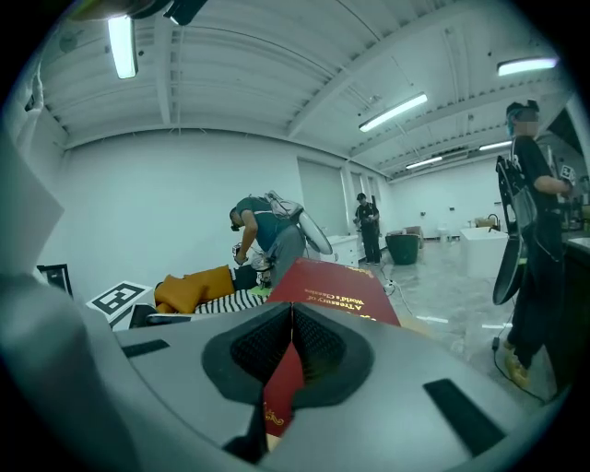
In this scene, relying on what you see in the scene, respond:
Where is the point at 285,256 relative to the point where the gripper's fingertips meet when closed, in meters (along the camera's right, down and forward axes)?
(-0.073, 0.132, 0.939)

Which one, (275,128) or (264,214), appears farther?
(275,128)

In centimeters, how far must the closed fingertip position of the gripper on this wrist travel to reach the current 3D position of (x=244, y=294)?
153.0

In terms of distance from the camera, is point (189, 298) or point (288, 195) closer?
point (189, 298)

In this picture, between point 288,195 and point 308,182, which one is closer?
point 288,195

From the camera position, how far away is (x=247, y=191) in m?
1.91

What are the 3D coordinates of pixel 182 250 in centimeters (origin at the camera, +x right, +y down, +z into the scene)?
(-136.6, 21.5, 139.6)

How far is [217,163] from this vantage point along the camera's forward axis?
1697 mm

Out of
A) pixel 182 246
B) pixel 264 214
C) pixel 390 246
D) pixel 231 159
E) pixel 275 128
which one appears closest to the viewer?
pixel 264 214

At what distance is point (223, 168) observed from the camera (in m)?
1.74

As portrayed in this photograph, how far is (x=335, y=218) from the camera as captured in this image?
2.97 metres

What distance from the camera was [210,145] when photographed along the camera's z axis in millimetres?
1647

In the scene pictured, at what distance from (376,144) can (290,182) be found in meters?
2.18

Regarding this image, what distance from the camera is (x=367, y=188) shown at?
3727 millimetres

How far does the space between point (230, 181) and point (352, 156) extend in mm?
2887

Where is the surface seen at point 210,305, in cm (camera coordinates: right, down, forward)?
(-84.3, 72.5, 116.2)

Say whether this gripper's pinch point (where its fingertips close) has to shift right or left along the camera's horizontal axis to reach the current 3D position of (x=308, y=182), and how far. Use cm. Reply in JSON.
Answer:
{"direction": "right", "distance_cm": 25.2}

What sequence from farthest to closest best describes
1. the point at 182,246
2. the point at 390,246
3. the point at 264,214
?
1. the point at 390,246
2. the point at 182,246
3. the point at 264,214

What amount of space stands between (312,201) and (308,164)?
0.80 m

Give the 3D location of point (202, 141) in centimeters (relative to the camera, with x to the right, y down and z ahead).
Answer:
(-135.1, -131.5, 157.9)

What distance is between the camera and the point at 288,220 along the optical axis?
3.531 feet

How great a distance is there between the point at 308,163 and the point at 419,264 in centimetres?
304.3

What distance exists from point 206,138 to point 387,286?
10.983 feet

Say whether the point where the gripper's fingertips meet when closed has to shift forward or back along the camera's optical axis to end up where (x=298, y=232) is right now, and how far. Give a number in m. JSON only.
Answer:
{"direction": "forward", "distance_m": 0.965}

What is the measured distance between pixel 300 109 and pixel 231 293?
8.976 feet

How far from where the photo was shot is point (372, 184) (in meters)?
4.02

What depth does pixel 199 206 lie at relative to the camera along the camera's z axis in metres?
1.55
